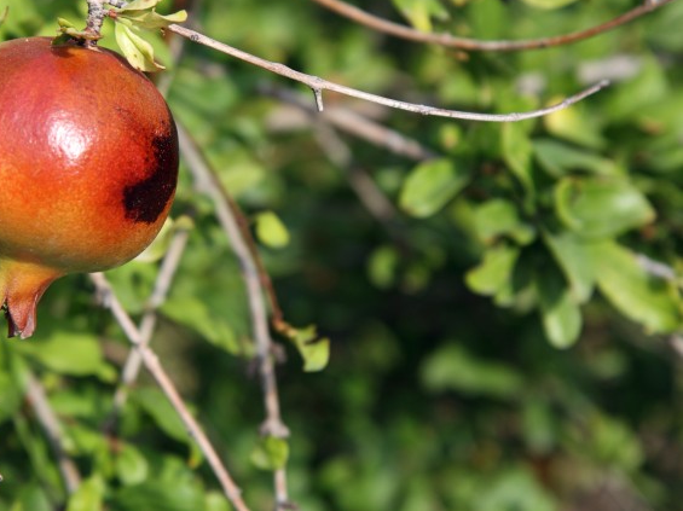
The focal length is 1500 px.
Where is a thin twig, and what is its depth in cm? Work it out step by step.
Pixel: (381, 99)
Edge pixels: (167, 27), (602, 88)
Span in pixels = sqrt((602 - 167)^2 + (88 - 27)^2) = 439 px
Physical span ≈ 12.7 cm
Distance from the camera = focal length * physical span / span in pixels = 1500 * 12.7 / 439 = 43.4 cm
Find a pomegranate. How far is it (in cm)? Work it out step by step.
Pixel: (46, 168)
Edge pixels: (10, 335), (82, 47)
Span in pixels = sqrt((82 - 10)^2 + (335 - 47)^2) = 297 px
Physical span ≈ 8.4 cm
Distance from the camera = focal length * physical span / span in pixels = 1500 * 8.4 / 297 = 42.4 cm
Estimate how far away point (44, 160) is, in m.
0.416
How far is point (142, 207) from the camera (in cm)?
43.4
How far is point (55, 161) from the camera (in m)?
0.417
